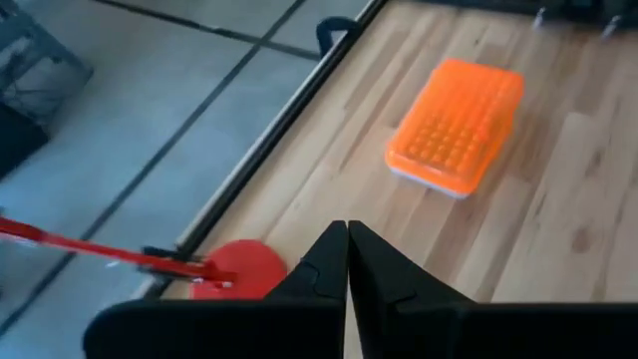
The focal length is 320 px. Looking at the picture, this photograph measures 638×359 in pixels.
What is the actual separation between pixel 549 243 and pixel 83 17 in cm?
419.2

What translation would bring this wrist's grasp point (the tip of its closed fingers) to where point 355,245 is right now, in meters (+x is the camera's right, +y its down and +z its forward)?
(-0.001, -0.002, -0.023)

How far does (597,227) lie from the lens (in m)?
0.404

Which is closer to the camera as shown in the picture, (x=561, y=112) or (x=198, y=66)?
(x=561, y=112)

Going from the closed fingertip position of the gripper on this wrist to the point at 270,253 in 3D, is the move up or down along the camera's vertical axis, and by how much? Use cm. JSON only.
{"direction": "down", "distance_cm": 8.6}

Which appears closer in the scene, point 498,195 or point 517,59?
point 498,195

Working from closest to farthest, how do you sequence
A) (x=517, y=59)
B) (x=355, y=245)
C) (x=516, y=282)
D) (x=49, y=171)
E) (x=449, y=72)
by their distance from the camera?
(x=355, y=245)
(x=516, y=282)
(x=449, y=72)
(x=517, y=59)
(x=49, y=171)

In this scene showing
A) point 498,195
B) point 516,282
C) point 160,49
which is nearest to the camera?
point 516,282

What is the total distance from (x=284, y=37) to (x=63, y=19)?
264.8 centimetres

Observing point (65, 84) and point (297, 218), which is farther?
point (65, 84)

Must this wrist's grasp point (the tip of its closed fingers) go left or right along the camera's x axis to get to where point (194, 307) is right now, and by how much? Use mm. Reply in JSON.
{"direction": "left", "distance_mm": 24}

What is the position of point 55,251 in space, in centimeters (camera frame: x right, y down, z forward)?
(-149.6, 39.4, 179.7)

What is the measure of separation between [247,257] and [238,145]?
4.765 ft

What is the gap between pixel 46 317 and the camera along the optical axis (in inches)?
63.12

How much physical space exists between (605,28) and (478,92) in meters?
0.298

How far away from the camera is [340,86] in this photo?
638 mm

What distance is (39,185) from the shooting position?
210.9cm

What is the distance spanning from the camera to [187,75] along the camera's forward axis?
2.299 meters

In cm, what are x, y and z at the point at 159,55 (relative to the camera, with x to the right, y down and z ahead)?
(-126.2, -99.1, 251.1)

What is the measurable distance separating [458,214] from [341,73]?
1.203ft

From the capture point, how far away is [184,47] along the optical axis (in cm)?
247.9

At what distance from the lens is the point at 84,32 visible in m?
3.012

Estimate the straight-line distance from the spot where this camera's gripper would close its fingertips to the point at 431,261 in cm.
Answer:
36.3

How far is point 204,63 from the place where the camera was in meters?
2.314

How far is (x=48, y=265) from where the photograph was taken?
1761 mm

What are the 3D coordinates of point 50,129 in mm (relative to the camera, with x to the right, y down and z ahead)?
(-2030, -395, 2394)

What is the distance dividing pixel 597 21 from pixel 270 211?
0.648m
